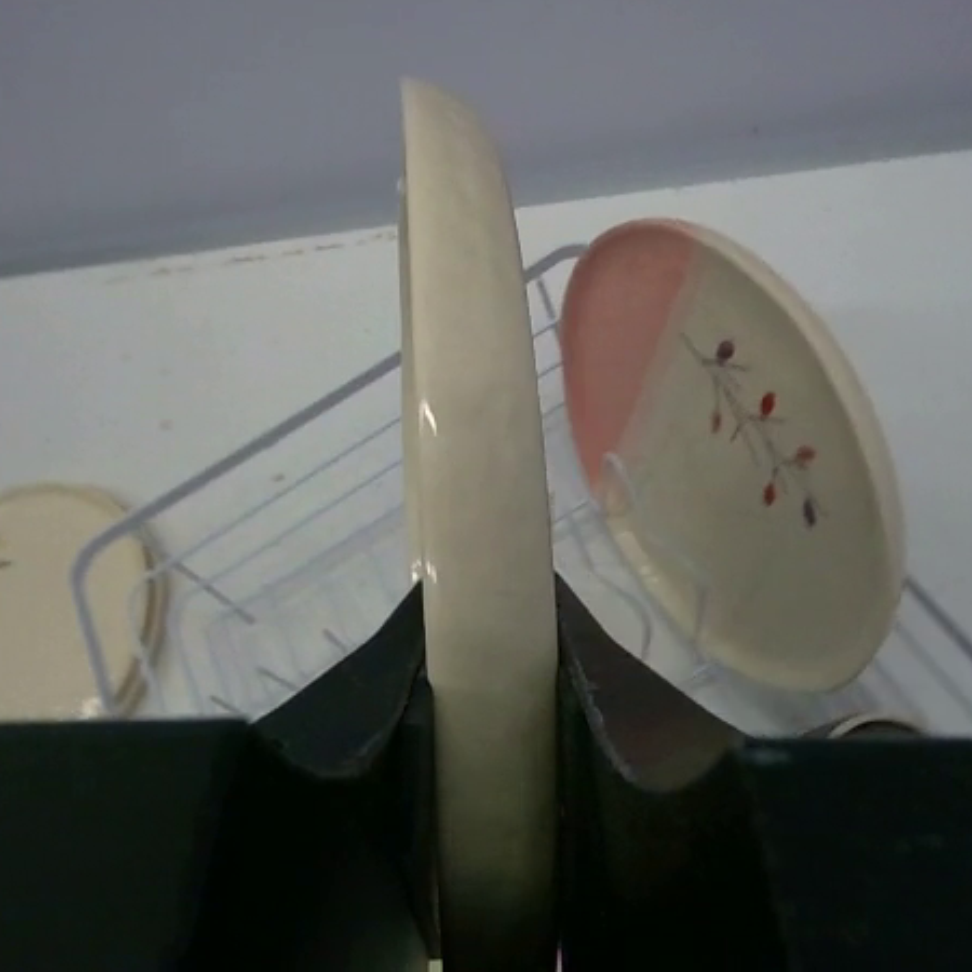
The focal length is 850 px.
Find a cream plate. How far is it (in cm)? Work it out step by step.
Position in the image: (729, 437)
Edges: (625, 226), (844, 681)
Apparent size = sqrt((844 - 625)**2 + (681 - 226)**2) = 505 px
Physical size ~ 19.4 cm
Distance = focal length * physical size / apparent size = 850 * 19.4 / 505 = 32.7 cm
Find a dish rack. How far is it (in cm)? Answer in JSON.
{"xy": [281, 571], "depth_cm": 51.0}
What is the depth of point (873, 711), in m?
0.383
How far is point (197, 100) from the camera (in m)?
0.577
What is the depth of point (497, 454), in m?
0.100
